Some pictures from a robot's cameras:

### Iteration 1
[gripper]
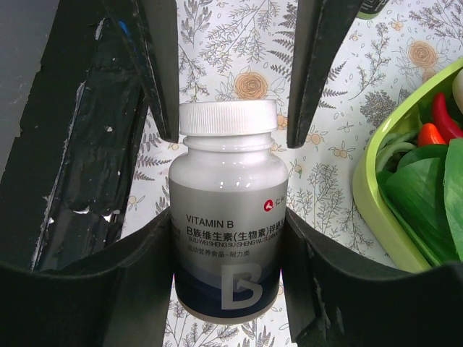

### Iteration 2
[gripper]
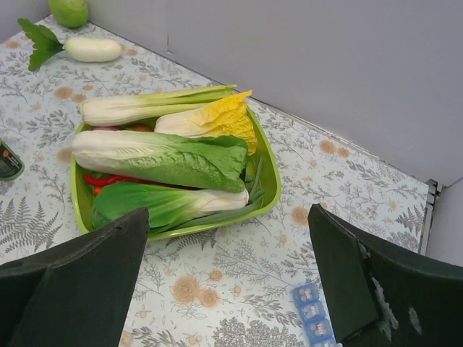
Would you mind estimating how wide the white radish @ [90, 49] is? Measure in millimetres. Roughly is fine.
56 mm.
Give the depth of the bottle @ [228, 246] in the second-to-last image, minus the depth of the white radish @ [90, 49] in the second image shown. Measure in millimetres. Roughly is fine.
-584 mm.
